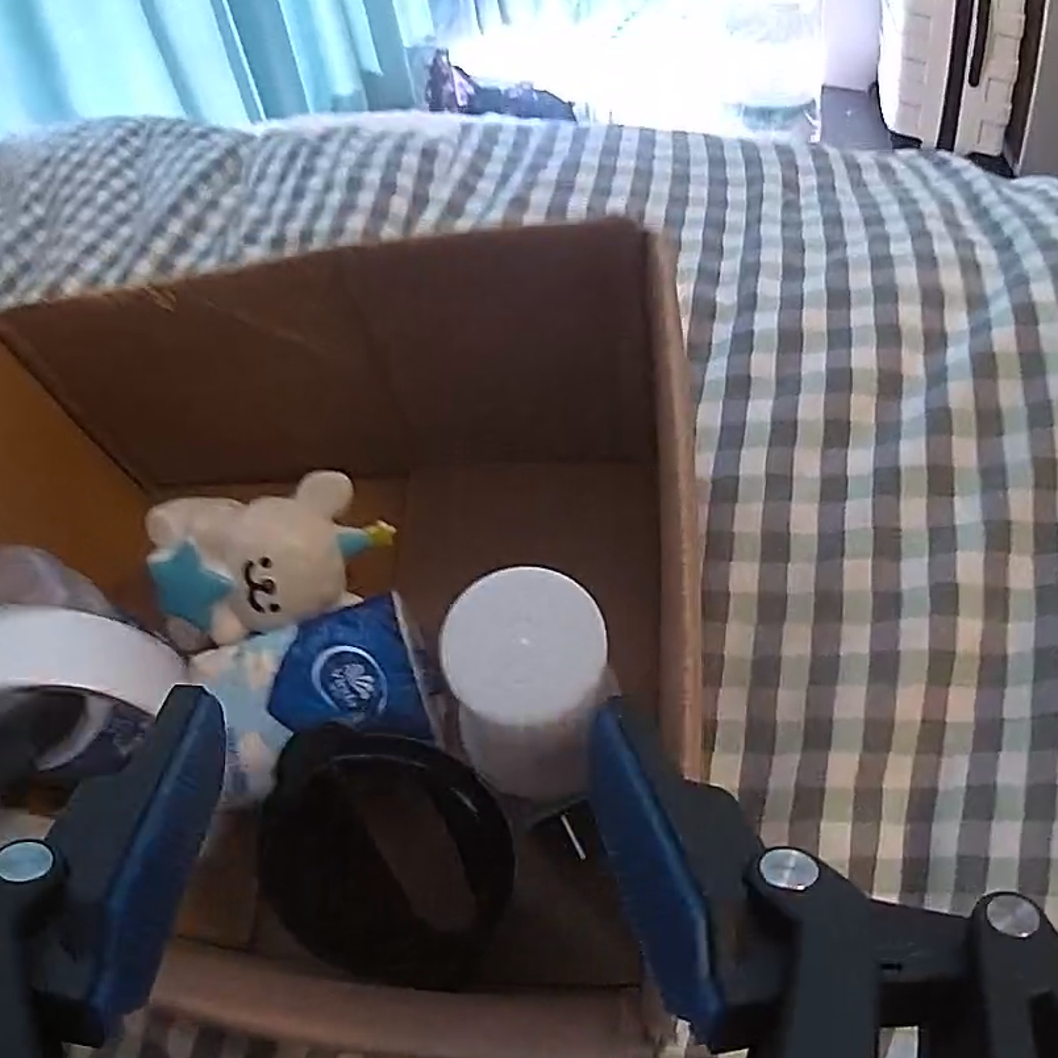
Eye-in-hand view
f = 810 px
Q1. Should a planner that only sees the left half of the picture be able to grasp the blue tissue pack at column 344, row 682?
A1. Yes.

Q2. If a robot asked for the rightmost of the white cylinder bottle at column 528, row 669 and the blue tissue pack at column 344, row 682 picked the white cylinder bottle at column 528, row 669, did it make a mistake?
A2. No.

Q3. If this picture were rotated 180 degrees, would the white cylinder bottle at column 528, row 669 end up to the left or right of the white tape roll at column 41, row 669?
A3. Left.

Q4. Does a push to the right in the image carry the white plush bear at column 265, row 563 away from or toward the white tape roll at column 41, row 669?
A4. Away from.

